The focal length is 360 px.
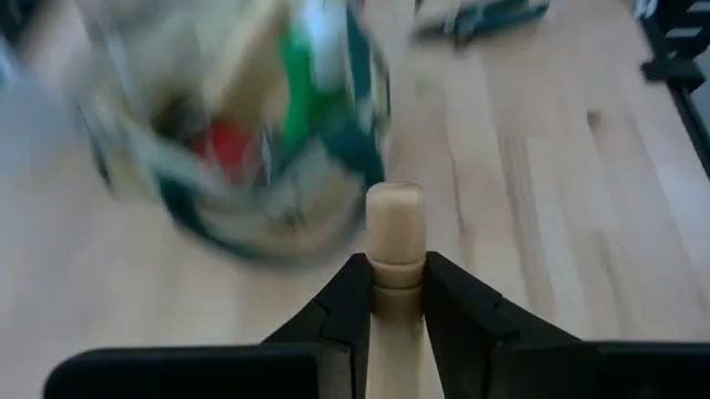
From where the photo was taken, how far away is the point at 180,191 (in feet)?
0.679

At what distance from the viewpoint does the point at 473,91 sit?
37.1 cm

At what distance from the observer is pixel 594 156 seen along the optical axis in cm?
33.5

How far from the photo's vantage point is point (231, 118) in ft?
0.864

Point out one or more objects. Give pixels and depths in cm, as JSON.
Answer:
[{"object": "wooden-handled trowel", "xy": [395, 226], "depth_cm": 9.8}]

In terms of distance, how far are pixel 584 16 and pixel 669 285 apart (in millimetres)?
314

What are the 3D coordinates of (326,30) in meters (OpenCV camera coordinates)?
(-0.016, -0.090, 0.186)

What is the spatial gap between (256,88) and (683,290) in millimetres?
370

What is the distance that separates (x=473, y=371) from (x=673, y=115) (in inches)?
16.82

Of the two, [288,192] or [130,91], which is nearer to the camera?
[288,192]

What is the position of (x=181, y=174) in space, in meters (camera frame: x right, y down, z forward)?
(-0.097, -0.016, 0.197)

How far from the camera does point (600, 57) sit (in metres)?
0.388

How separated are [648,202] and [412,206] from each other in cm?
32.5

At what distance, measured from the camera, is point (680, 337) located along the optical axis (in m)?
0.267

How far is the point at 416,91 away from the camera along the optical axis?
1.221 feet

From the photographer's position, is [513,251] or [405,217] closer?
[405,217]

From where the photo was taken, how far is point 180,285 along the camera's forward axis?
0.951 feet

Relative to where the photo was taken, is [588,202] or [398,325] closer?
[398,325]
